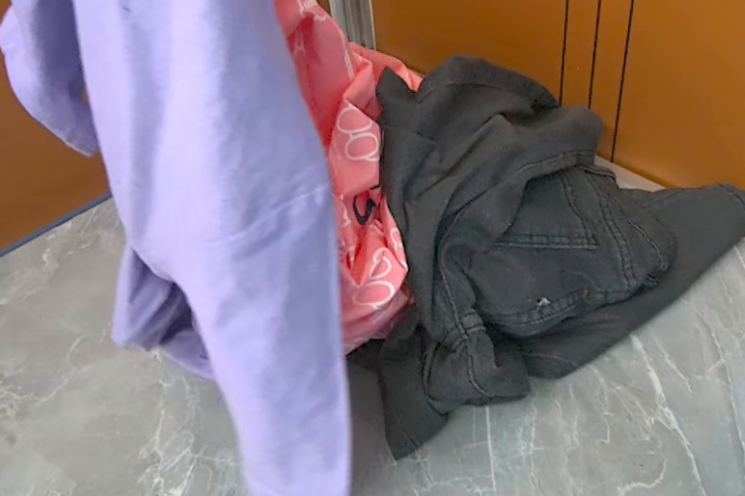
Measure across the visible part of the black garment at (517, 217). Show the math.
Physical size: about 23.7 cm
Edge pixels: (441, 65), (590, 360)
Apparent size = sqrt((590 - 441)^2 + (360 - 65)^2) = 330 px
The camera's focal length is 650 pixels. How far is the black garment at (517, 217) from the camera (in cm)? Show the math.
Depth = focal length * physical size / apparent size = 650 * 23.7 / 330 = 46.7 cm
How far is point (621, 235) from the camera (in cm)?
52.1
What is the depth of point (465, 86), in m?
0.50
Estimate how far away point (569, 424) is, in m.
0.46
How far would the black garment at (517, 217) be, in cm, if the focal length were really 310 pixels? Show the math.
Depth = focal length * physical size / apparent size = 310 * 23.7 / 330 = 22.3 cm
